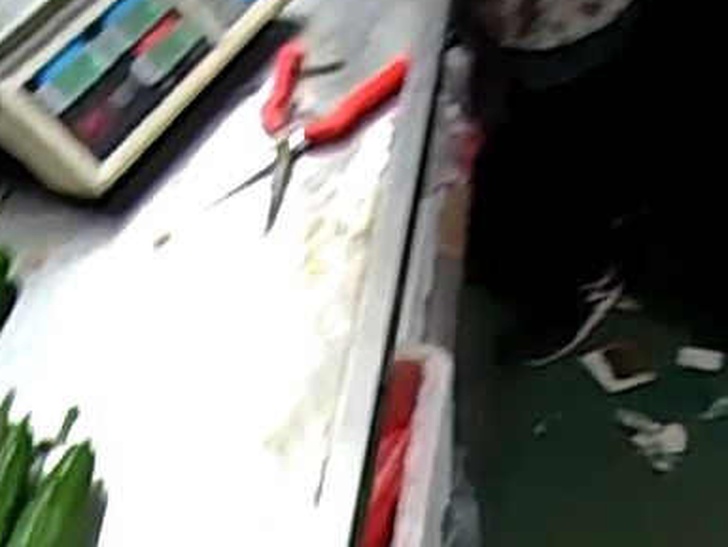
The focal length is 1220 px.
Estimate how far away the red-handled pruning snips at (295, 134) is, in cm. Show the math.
Endpoints: (208, 208), (409, 59)
Real span ≈ 19.0 cm
Apparent span = √((409 − 208)² + (208 − 59)²) = 250 px
Depth = focal length × real span / apparent span = 1220 × 19.0 / 250 = 92.7 cm
